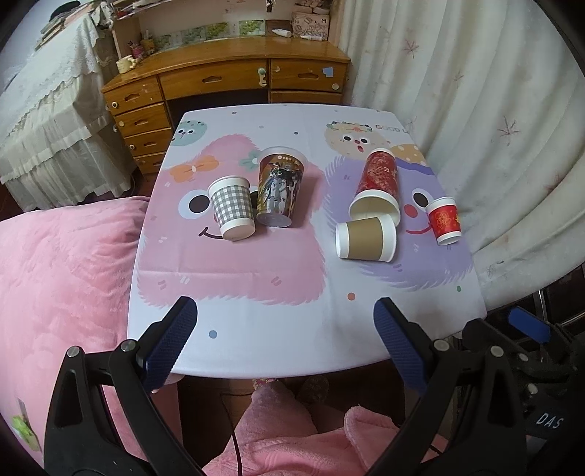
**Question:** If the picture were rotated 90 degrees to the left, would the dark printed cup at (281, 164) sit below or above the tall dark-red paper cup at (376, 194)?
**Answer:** below

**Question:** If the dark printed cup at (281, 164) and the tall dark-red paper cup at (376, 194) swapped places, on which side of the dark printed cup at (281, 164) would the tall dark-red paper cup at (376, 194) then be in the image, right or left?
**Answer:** left

